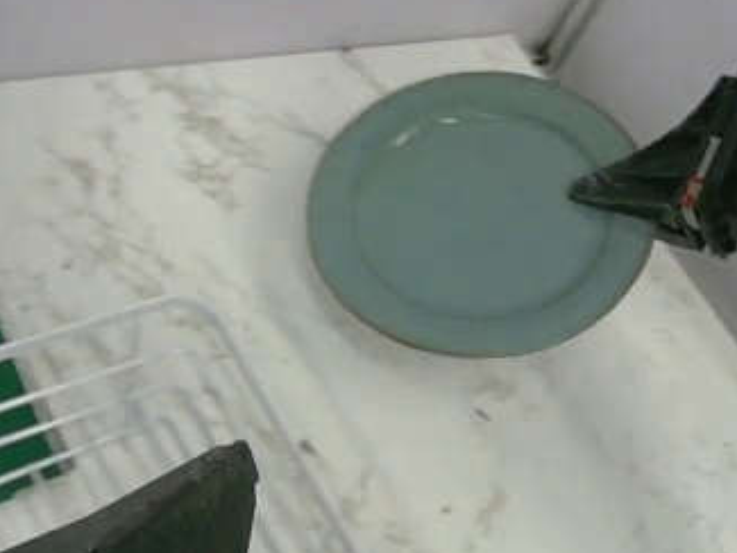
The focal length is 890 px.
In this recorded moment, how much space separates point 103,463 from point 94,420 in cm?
2.7

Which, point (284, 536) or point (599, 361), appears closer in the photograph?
point (284, 536)

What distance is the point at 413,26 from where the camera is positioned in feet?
2.665

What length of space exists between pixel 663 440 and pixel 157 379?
366mm

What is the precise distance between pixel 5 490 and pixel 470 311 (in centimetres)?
27.5

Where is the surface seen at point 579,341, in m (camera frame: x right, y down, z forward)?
(0.165, 0.050, 0.681)

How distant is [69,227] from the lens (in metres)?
0.597

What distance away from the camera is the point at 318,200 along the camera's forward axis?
603 millimetres

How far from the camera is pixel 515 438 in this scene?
607 millimetres

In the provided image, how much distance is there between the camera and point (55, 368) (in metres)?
0.538

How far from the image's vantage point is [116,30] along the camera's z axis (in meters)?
0.660

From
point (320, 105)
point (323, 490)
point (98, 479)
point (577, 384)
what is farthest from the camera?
point (320, 105)

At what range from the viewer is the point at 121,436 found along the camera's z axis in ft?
1.717

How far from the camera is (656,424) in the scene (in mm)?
655

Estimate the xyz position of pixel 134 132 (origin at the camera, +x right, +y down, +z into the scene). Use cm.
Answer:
(-15.8, -9.8, 66.0)

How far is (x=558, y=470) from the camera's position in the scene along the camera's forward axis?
23.74 inches

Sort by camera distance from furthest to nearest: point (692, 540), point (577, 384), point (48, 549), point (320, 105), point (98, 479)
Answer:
point (320, 105) > point (577, 384) > point (692, 540) > point (98, 479) > point (48, 549)

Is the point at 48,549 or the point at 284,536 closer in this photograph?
the point at 48,549

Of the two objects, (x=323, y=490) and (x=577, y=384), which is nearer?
(x=323, y=490)

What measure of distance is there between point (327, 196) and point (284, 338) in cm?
9.8

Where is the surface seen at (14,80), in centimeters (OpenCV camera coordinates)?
(-23.2, -12.9, 65.2)

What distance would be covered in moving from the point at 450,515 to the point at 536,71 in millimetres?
493

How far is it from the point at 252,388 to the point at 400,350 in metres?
0.109
